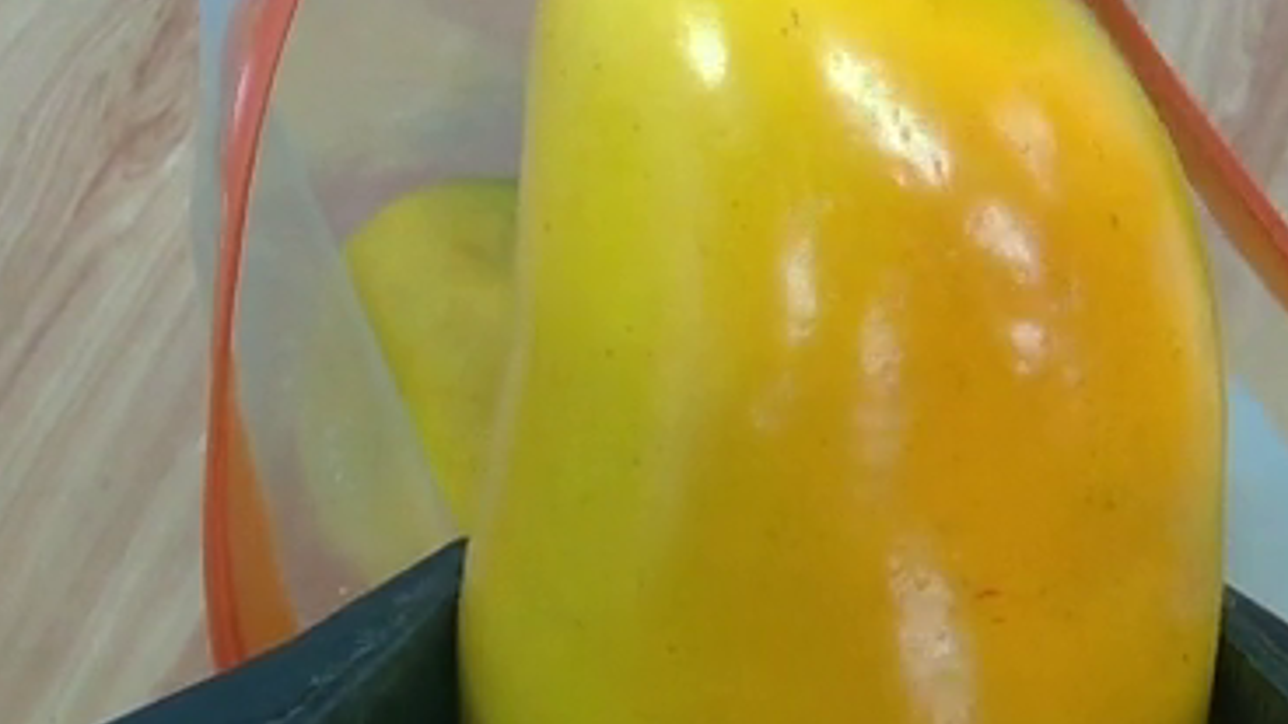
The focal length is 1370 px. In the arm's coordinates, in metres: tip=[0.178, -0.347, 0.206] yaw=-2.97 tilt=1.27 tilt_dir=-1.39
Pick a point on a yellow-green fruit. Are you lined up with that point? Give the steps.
Yellow-green fruit: pixel (841, 620)
Going straight down, the gripper lands at: (830, 584)
Offset right in the image ≈ 0.003 m
Offset up in the image ≈ -0.017 m
Image right, in the arm's axes = (cos(yaw), sin(yaw)) = (cos(-2.97), sin(-2.97)) = (-0.985, -0.171)
Image up, in the arm's axes = (-sin(yaw), cos(yaw)) = (0.171, -0.985)
Move = offset right × image right + offset up × image up = 0.003 × (-0.985, -0.171) + (-0.017) × (0.171, -0.985) = (-0.006, 0.016) m
Target = tip + move = (0.178, -0.347) + (-0.006, 0.016) = (0.172, -0.331) m
Length of the move = √((-0.006)² + 0.016²) = 0.017 m
Lined up (within 0.02 m)? 0.017 < 0.02, so yes
